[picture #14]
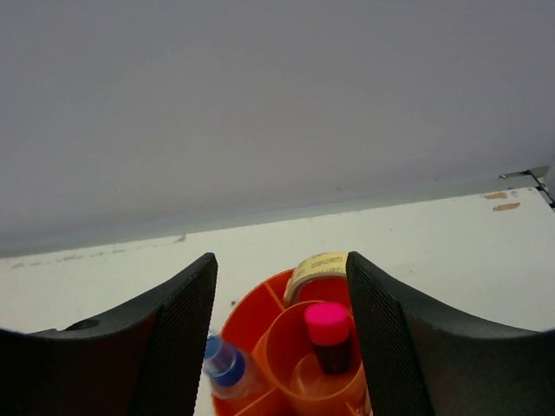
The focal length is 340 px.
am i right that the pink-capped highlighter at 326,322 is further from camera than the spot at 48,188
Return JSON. {"answer": false}
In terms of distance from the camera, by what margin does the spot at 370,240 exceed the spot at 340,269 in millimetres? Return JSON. {"answer_mm": 170}
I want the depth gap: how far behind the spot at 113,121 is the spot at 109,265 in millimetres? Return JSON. {"answer_mm": 79}
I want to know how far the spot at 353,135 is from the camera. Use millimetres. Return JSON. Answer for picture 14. {"answer_mm": 388}
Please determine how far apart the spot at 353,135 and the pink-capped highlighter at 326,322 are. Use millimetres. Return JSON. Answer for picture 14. {"answer_mm": 244}
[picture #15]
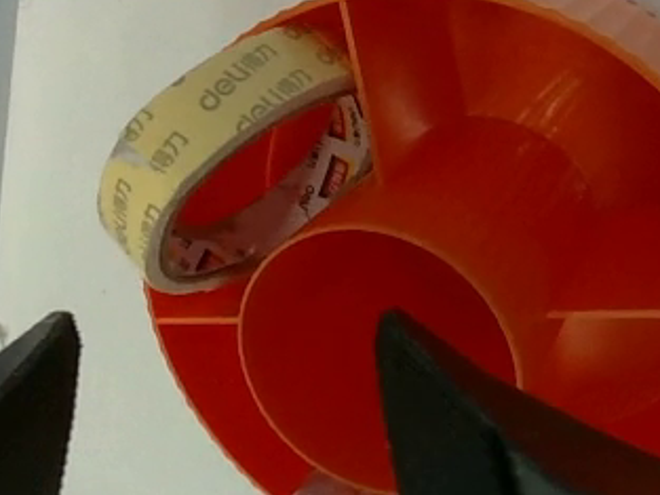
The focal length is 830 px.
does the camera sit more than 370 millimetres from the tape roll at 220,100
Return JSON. {"answer": false}
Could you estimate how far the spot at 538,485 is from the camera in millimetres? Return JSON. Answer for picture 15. {"answer_mm": 82}
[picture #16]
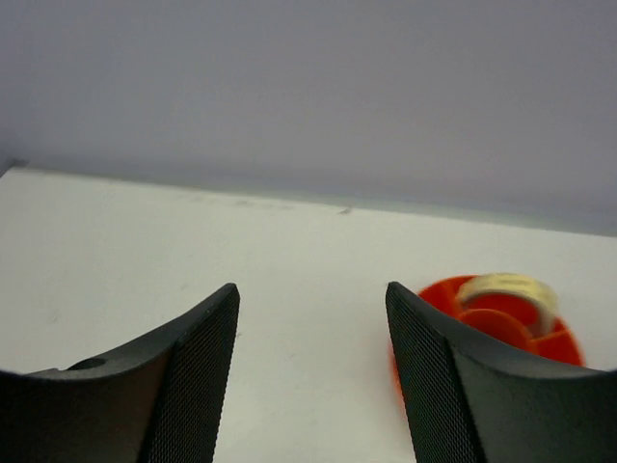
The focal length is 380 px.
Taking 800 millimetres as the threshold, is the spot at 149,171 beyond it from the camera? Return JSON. {"answer": false}
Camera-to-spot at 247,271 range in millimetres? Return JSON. {"answer_mm": 498}
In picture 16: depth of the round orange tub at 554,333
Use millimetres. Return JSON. {"answer_mm": 303}
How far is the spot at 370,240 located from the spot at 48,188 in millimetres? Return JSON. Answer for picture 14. {"answer_mm": 402}
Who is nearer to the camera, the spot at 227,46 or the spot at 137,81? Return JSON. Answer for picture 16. {"answer": "spot at 227,46"}
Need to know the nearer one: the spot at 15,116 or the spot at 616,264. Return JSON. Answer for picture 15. {"answer": "spot at 616,264"}
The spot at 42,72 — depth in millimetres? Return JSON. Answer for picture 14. {"answer_mm": 314}
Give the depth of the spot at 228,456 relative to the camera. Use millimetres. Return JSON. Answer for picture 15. {"answer_mm": 231}
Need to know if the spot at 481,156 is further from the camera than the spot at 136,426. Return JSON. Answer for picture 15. {"answer": false}
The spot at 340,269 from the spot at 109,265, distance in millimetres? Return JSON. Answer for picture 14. {"answer_mm": 336}
